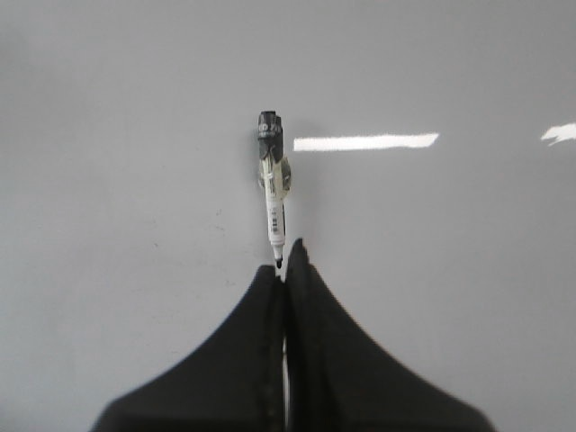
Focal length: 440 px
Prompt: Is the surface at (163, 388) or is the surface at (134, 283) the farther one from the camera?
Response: the surface at (134, 283)

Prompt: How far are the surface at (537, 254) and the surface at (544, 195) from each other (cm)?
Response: 5.4 cm

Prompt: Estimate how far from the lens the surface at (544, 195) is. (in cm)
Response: 40.6 cm

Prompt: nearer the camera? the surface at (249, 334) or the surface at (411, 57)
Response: the surface at (249, 334)

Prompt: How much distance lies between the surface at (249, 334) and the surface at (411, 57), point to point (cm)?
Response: 36.5 cm

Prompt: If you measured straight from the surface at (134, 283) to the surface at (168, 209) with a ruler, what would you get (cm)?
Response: 7.3 cm

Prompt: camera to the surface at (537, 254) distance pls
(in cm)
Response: 40.9 cm

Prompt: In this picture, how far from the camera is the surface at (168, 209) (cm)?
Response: 39.4 cm

